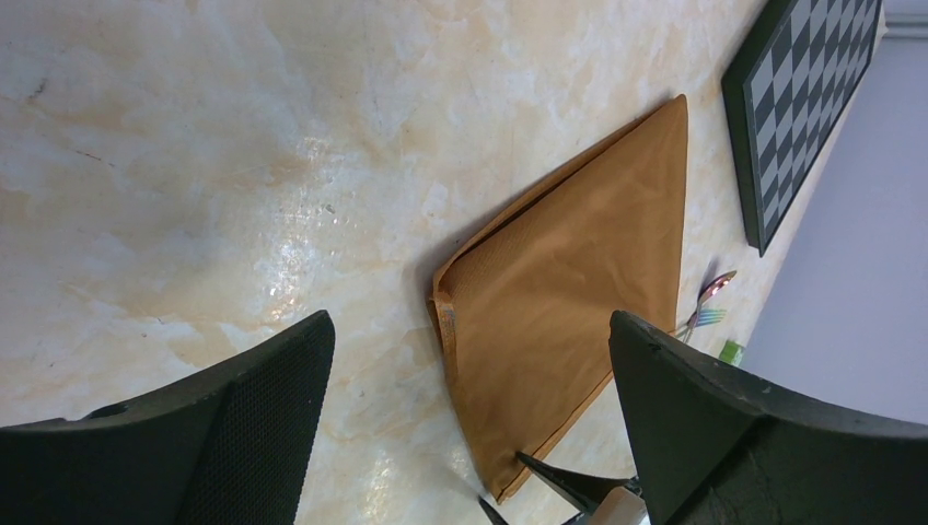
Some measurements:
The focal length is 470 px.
The cloth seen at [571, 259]: how far in front of the fingers, along the direction the hand points? Answer in a sentence.
Answer: The remaining forward travel before the fingers are even with the cloth is 4.7 inches.
I need to line up with the cloth. How far sideways? Answer in a sentence.
Answer: To be in line with the cloth, the fingertips should slide 2.6 inches to the right.
